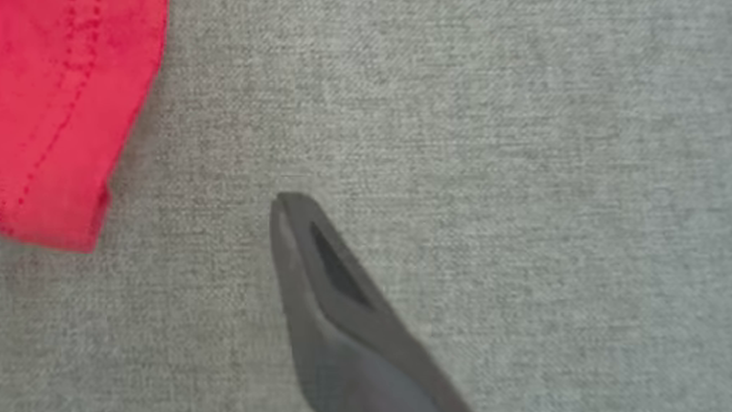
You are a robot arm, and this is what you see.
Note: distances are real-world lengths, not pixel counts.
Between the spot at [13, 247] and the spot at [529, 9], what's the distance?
109 mm
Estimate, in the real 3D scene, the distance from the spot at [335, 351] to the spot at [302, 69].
66 mm
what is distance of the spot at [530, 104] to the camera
146 mm
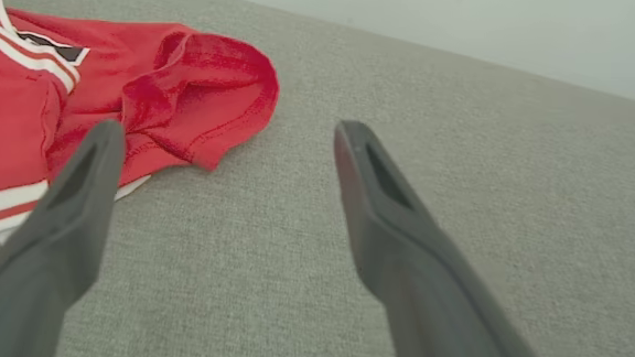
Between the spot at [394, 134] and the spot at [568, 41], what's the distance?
463 mm
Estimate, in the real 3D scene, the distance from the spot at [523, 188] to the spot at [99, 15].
290 mm
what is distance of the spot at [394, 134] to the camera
341 mm
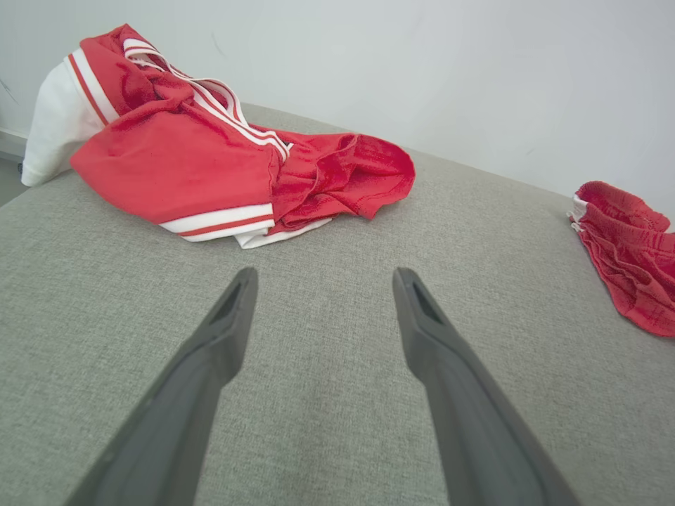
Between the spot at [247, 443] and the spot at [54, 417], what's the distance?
85 mm
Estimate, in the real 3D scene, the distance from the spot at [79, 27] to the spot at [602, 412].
845 mm
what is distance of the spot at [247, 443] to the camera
151 mm
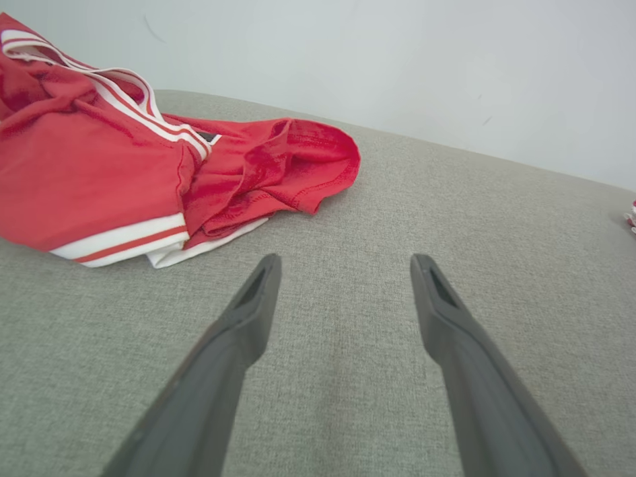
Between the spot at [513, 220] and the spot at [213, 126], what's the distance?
265 mm
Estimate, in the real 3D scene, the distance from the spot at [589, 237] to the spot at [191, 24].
583 mm
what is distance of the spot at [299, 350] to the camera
164 mm
